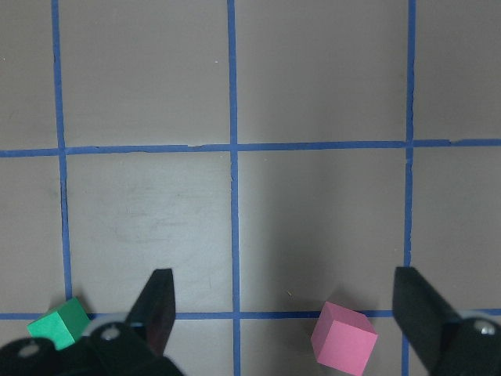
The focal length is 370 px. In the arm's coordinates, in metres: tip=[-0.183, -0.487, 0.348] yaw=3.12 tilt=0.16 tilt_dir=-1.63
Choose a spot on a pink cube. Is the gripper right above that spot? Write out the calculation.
Pink cube: at (343, 338)
Going straight down, the gripper lands at: (269, 202)
Offset right in the picture ≈ 0.089 m
Offset up in the picture ≈ -0.167 m
Picture right, in the arm's axes = (cos(yaw), sin(yaw)) = (cos(3.12), sin(3.12)) = (-1.000, 0.022)
Picture up, in the arm's axes = (-sin(yaw), cos(yaw)) = (-0.022, -1.000)
Move = offset right * picture right + offset up * picture up = 0.089 * (-1.000, 0.022) + (-0.167) * (-0.022, -1.000) = (-0.085, 0.169) m
Target = tip + move = (-0.183, -0.487) + (-0.085, 0.169) = (-0.268, -0.318) m
Length of the move = sqrt((-0.085)^2 + 0.169^2) = 0.189 m
Lined up (within 0.02 m)? 0.189 >= 0.02, so no
